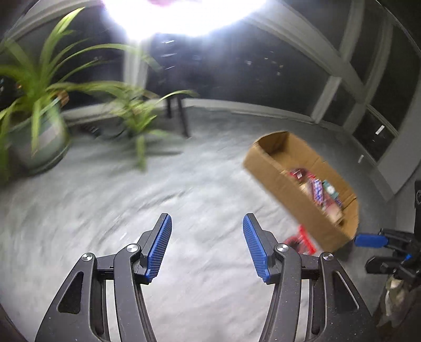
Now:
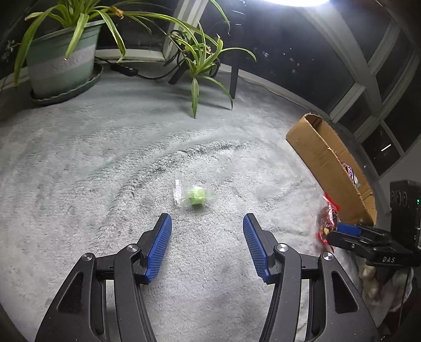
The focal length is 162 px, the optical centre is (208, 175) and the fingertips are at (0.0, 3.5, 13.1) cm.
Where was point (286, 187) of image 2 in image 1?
[235, 222]
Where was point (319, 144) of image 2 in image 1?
[271, 170]
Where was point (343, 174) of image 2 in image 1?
[301, 196]
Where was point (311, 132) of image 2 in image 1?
[261, 160]
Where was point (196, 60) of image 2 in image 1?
[136, 119]
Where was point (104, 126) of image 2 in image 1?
[76, 194]
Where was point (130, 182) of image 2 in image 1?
[97, 238]
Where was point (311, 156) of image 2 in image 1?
[268, 182]
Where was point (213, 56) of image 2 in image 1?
[148, 112]
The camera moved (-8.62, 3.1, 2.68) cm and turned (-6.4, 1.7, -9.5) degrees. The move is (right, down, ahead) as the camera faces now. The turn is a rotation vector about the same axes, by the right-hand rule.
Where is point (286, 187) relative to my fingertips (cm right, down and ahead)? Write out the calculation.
In image 1: (235, 222)
Lens distortion: too large to triangulate
Depth by eye ≈ 20.2 cm
Right of the camera ≈ 10.7 cm
Down from the camera ≈ 1.7 cm
From the fingertips = (right, down, depth) - fingertips = (10.7, 1.7, 20.2) - (0.0, 3.5, 13.1) = (10.7, -1.8, 7.1) cm
Between the fingers? no
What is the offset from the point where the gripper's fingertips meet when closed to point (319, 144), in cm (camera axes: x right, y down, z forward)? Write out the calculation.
In image 1: (271, 170)
Lens distortion: too large to triangulate
Depth by eye ≈ 22.0 cm
Right of the camera ≈ 18.5 cm
Down from the camera ≈ -5.1 cm
From the fingertips = (right, down, depth) - fingertips = (18.5, -5.1, 22.0) - (0.0, 3.5, 13.1) = (18.5, -8.6, 8.9) cm
Between the fingers? no
